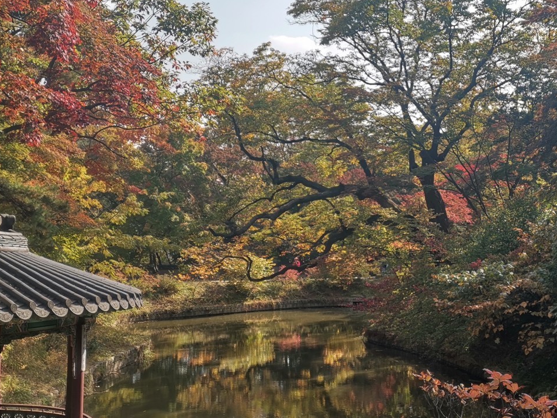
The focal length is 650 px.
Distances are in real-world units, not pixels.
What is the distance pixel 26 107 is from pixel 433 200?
12263 millimetres

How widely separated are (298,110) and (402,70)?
3191 mm

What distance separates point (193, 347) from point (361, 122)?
8894mm

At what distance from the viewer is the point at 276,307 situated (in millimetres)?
31493

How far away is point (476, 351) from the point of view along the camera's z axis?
1402 centimetres

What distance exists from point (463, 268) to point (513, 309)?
9.53ft

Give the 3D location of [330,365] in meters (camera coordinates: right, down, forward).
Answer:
(1.44, 4.06, 17.49)

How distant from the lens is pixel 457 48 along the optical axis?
1753 cm

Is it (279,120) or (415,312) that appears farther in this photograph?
(279,120)

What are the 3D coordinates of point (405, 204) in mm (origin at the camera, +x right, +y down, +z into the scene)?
(3548, -114, 17823)

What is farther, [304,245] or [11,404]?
[304,245]

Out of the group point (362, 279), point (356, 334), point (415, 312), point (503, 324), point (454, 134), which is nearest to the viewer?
point (503, 324)

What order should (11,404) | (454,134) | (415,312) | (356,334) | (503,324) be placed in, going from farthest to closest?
(356,334) > (454,134) > (415,312) > (503,324) > (11,404)

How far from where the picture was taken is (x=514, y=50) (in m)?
17.1

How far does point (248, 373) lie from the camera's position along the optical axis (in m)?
17.1

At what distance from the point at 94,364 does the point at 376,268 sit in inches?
389

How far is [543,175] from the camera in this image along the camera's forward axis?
42.2 feet

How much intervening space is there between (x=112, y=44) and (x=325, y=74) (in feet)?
31.6

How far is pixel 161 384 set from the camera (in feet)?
52.3

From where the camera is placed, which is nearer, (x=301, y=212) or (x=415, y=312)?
(x=415, y=312)

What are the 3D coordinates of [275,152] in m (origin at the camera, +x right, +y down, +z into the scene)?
(-0.01, -1.82, 20.98)

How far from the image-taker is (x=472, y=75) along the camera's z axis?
17.5m

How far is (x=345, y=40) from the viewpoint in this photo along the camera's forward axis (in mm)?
18327
